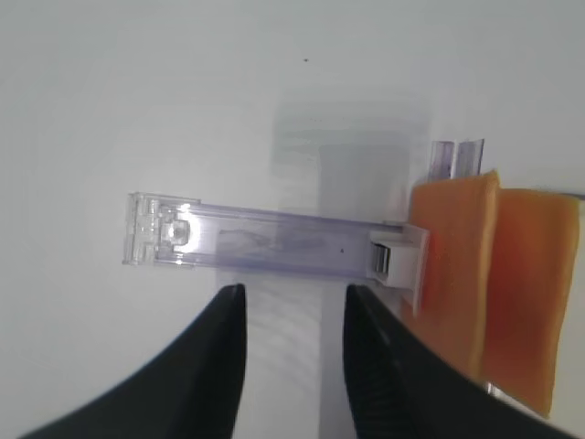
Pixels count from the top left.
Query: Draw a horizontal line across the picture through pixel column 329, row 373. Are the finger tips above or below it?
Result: above
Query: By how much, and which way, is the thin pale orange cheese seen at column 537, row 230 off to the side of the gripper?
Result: 3.7 inches to the right
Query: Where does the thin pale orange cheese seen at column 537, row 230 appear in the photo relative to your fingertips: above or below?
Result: above
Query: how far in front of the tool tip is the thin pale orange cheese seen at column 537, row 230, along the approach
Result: 2.2 inches
